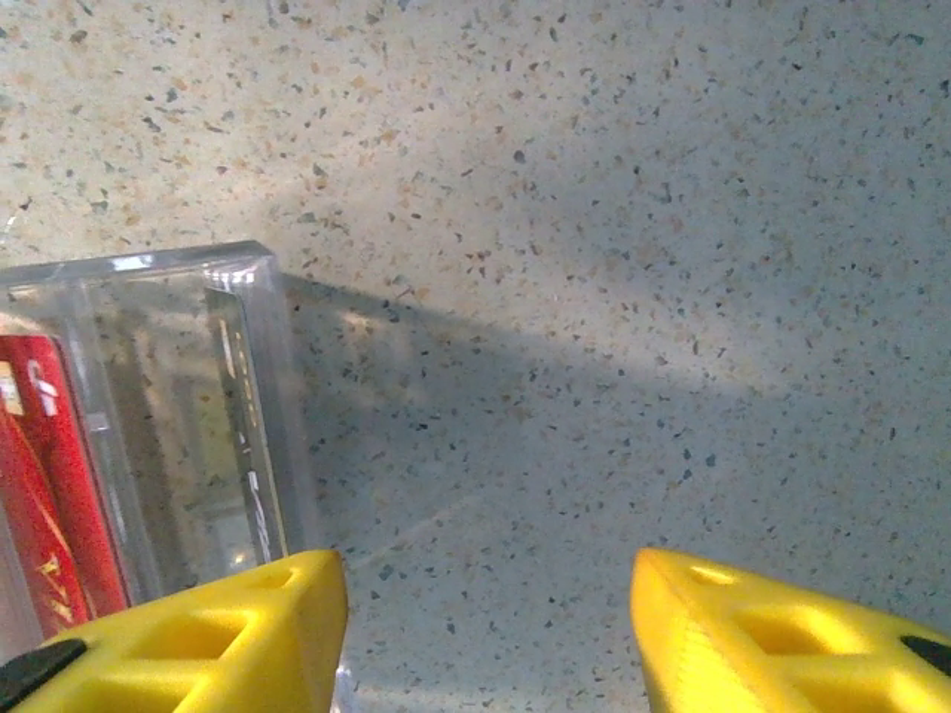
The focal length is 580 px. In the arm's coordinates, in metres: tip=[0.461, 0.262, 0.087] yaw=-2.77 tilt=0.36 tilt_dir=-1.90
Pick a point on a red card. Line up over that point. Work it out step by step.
Red card: at (45, 476)
Spot straight below the gripper: (422, 441)
Gap right in the picture ~ -0.078 m
Gap up in the picture ~ 0.010 m (as if seen from straight overhead; perspective puts the point's pixel below the landing spot)
Picture right, in the arm's axes = (cos(yaw), sin(yaw)) = (cos(-2.77), sin(-2.77)) = (-0.932, -0.363)
Picture up, in the arm's axes = (-sin(yaw), cos(yaw)) = (0.363, -0.932)
Move = gap right * picture right + gap up * picture up = -0.078 * (-0.932, -0.363) + 0.010 * (0.363, -0.932) = (0.076, 0.019) m
New position = tip + move = (0.461, 0.262) + (0.076, 0.019) = (0.537, 0.281) m
Length of the move = sqrt(0.076**2 + 0.019**2) = 0.078 m
Already lined up (within 0.02 m)? 0.078 >= 0.02, so no
